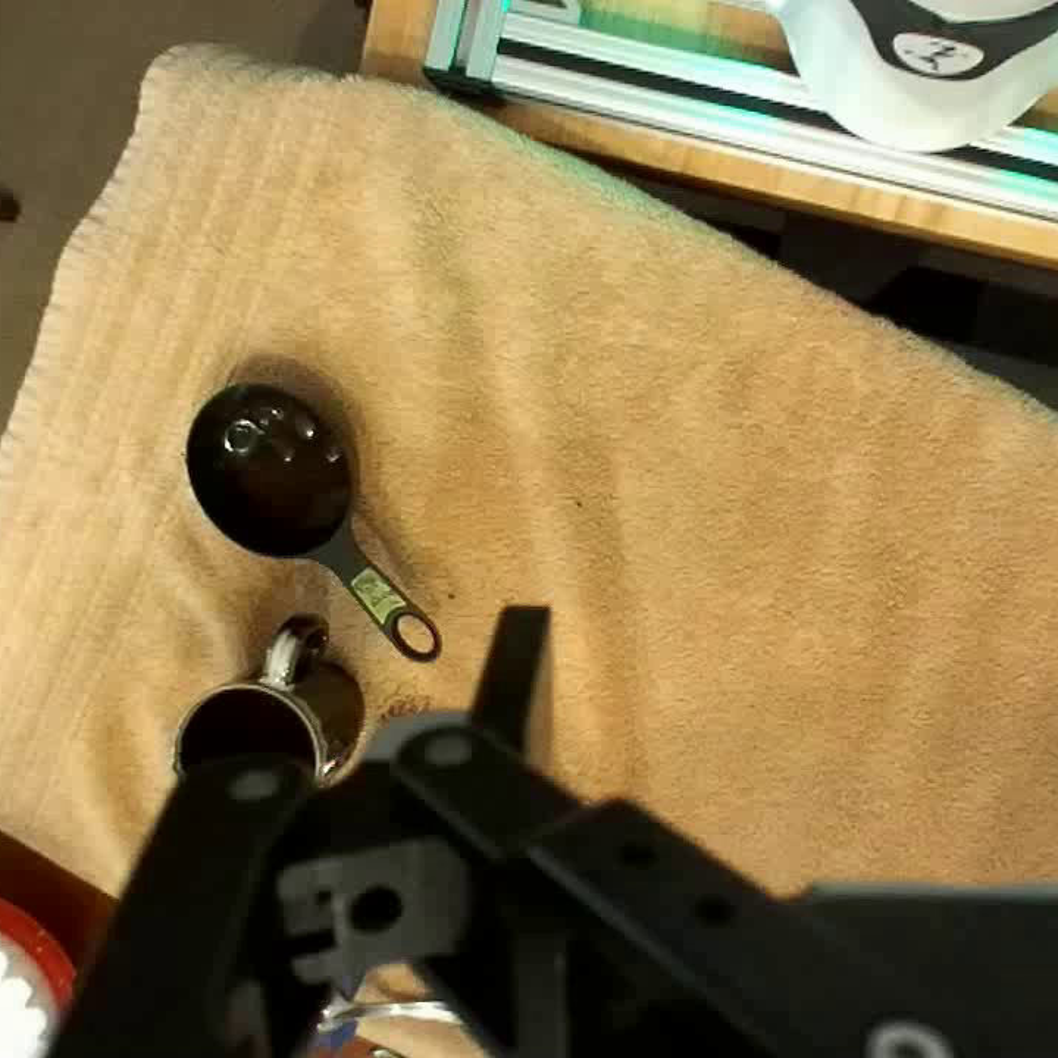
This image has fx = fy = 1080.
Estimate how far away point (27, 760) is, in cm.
62.3
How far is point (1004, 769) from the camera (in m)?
0.570
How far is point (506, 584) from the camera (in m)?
0.582
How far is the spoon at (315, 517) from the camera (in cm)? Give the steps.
Physical size ≈ 16.9 cm
Opposite edges: (201, 409), (438, 632)
Apparent size = √((438 - 201)² + (632 - 409)²) = 325 px
Distance = focal length · physical size / apparent size = 1080 · 16.9 / 325 = 56.2 cm
